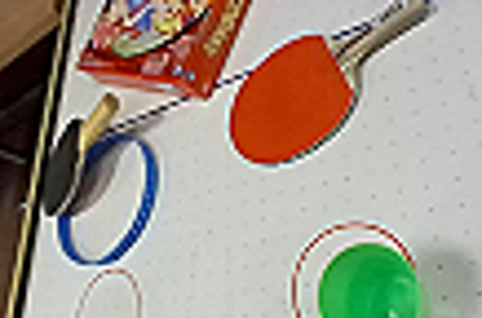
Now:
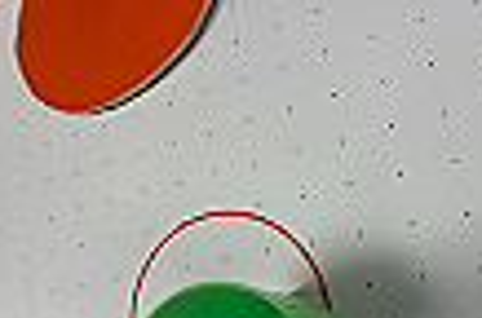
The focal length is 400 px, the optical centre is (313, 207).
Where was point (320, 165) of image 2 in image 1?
[413, 199]
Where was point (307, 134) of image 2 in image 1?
[406, 181]
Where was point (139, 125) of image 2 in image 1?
[303, 173]
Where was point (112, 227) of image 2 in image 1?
[284, 231]
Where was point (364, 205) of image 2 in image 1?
[439, 222]
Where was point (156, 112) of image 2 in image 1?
[315, 165]
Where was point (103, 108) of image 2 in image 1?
[282, 162]
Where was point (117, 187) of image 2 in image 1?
[287, 208]
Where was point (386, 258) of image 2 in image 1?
[451, 252]
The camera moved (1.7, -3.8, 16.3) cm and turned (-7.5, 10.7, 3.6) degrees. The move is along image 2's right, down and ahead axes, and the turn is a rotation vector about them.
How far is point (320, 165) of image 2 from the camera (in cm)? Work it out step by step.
In image 1: (413, 199)
Lens distortion: small
Corrected for the turn = (413, 199) rotated by (7.5, -10.7, -3.6) degrees = (335, 143)
Shift in y = 143 - 165 = -22 px
Pixels from centre = 143 - 207 = -64 px
Depth = (focal length × move down - pixels from centre × move ahead) / shift = (400 × (-3.8) - (-64) × 16.3) / (-22) = (-1520 - (-1043.2)) / (-22) = -476.8 / (-22) = 21.7 cm
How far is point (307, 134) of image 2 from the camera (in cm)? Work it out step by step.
In image 1: (406, 181)
Lens distortion: small
Corrected for the turn = (406, 181) rotated by (7.5, -10.7, -3.6) degrees = (327, 125)
Shift in x = 327 - 307 = 20 px
Pixels from centre = 327 - 313 = 14 px
Depth = (focal length × move right - pixels from centre × move ahead) / shift = (400 × 1.7 - 14 × 16.3) / 20 = (680 - 228.2) / 20 = 451.8 / 20 = 22.6 cm
